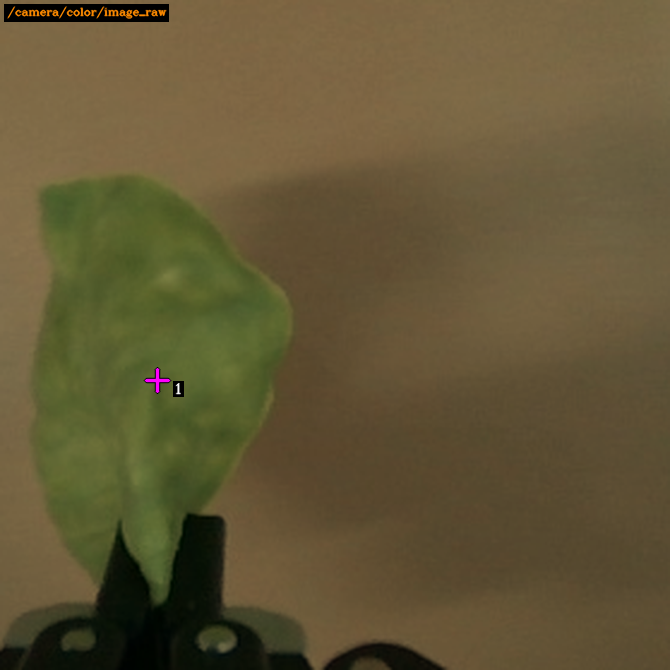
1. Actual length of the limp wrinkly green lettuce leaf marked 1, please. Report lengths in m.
about 0.064m
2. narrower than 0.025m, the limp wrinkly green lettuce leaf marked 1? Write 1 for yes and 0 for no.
0
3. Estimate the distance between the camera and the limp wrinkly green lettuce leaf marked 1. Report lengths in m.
about 0.144m
